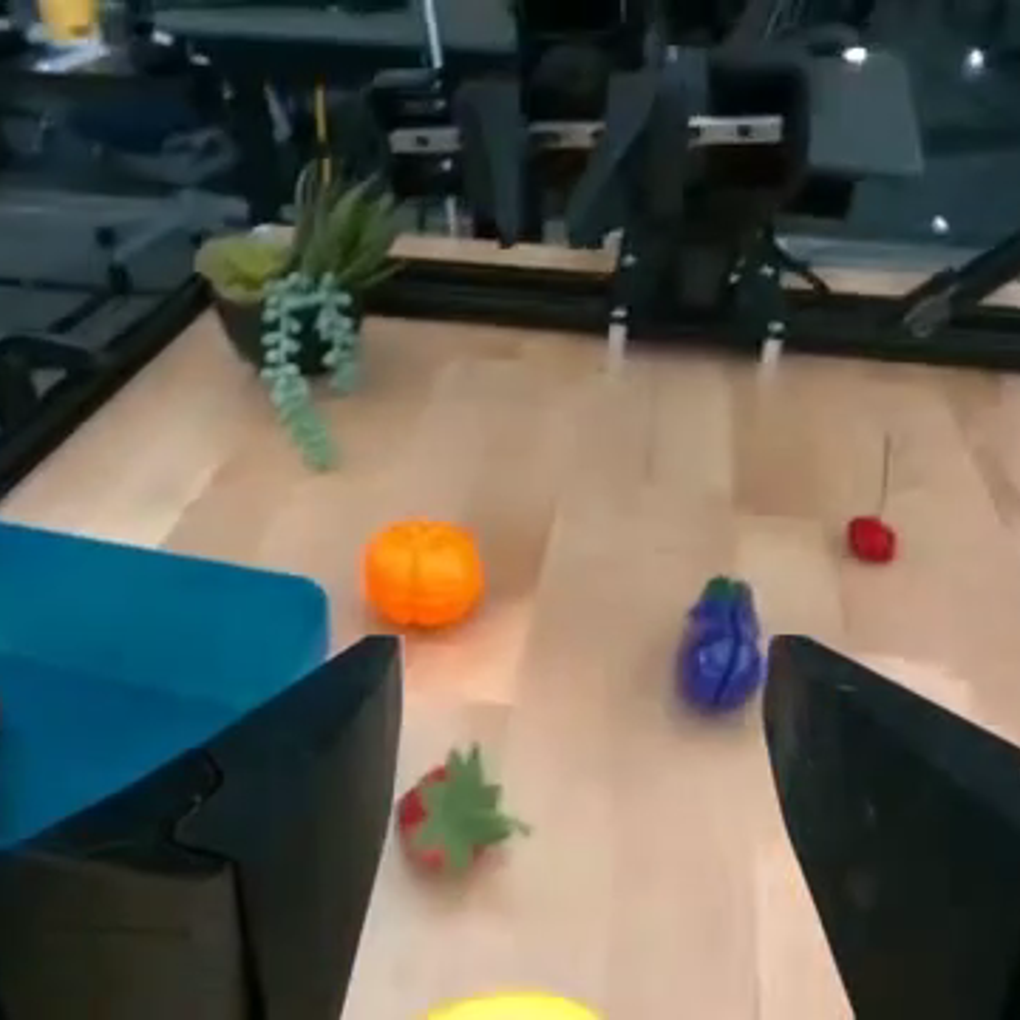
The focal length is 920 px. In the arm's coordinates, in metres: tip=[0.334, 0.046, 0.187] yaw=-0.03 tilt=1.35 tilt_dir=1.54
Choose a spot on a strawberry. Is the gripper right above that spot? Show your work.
Strawberry: at (451, 811)
Spot straight below the gripper: below the image
Gap right in the image ~ -0.024 m
Gap up in the image ~ 0.116 m
Image right, in the arm's axes = (cos(yaw), sin(yaw)) = (cos(-0.03), sin(-0.03)) = (1.000, -0.030)
Image up, in the arm's axes = (-sin(yaw), cos(yaw)) = (0.030, 1.000)
Move = gap right * image right + gap up * image up = -0.024 * (1.000, -0.030) + 0.116 * (0.030, 1.000) = (-0.021, 0.117) m
Goal = tip + move = (0.334, 0.046) + (-0.021, 0.117) = (0.313, 0.163) m
Length of the move = sqrt((-0.021)**2 + 0.117**2) = 0.119 m
Lined up (within 0.02 m)? 0.119 >= 0.02, so no
